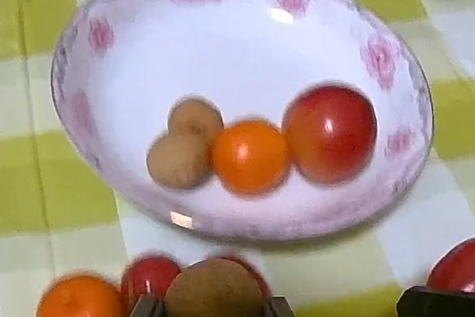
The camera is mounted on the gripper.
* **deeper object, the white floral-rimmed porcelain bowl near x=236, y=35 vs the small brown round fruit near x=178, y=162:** the white floral-rimmed porcelain bowl
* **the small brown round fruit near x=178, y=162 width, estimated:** 26 mm
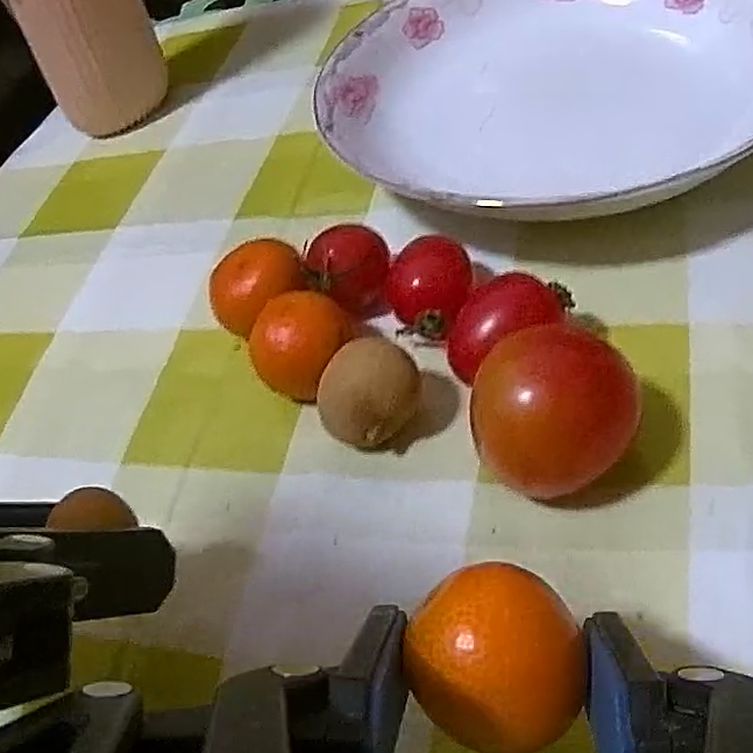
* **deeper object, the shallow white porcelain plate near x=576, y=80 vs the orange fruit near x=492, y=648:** the shallow white porcelain plate
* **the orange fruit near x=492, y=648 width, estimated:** 30 mm
